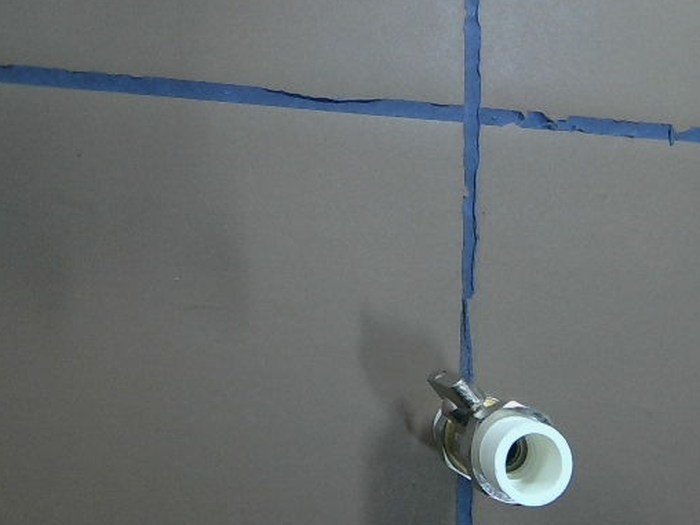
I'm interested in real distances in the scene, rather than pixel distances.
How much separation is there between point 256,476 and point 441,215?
0.168 meters

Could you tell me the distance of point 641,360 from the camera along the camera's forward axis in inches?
14.04

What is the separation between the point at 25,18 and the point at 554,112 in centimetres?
28.8

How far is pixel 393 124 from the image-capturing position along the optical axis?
0.354 metres

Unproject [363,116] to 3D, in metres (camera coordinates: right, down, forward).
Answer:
(0.007, -0.080, 0.352)

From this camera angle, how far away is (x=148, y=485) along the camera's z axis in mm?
320

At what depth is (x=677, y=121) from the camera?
37.3 cm

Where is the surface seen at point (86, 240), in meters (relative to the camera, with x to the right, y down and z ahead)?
(-0.133, -0.011, 0.329)

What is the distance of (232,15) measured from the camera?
0.349 metres

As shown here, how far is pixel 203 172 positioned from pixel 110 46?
0.081 metres

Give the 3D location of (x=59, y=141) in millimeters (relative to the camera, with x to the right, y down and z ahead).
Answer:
(-147, -61, 333)

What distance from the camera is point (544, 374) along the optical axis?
0.349 metres

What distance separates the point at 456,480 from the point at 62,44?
12.05 inches

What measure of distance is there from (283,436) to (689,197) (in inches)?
10.66

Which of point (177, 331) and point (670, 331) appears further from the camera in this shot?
point (670, 331)

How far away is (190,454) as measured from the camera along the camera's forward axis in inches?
12.77

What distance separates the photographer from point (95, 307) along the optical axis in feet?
1.071

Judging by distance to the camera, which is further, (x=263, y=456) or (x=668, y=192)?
(x=668, y=192)

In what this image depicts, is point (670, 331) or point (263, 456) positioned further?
point (670, 331)

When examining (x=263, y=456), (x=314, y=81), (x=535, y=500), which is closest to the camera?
(x=535, y=500)

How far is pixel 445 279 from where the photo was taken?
349 mm

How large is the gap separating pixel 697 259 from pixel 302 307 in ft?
0.763

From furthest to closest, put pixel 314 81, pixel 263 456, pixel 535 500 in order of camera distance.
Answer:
pixel 314 81
pixel 263 456
pixel 535 500
